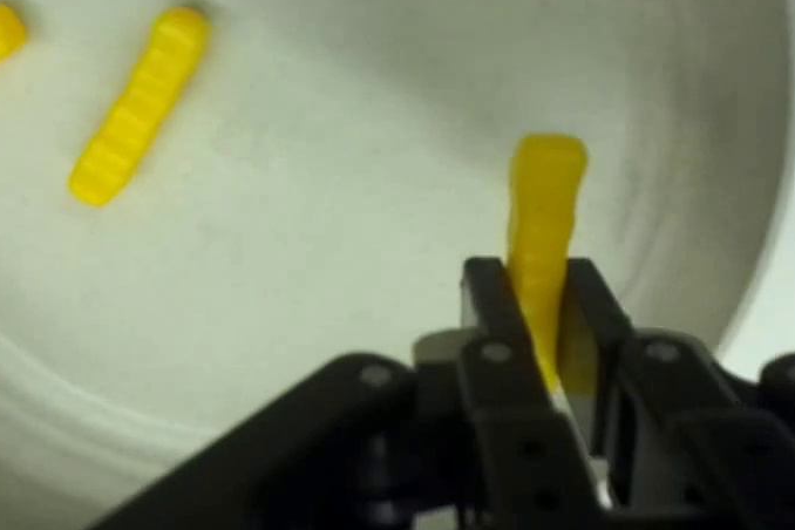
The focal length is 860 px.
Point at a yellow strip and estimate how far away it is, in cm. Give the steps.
Location: (120, 143)
Endpoints: (86, 203), (195, 10)
Apparent size = √((195 − 86)² + (203 − 10)²) = 222 px
Physical size ≈ 5.5 cm
Distance = focal length × physical size / apparent size = 860 × 5.5 / 222 = 21.3 cm
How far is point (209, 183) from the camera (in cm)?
21.8
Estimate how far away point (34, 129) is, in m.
0.214
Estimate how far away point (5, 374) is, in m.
0.235
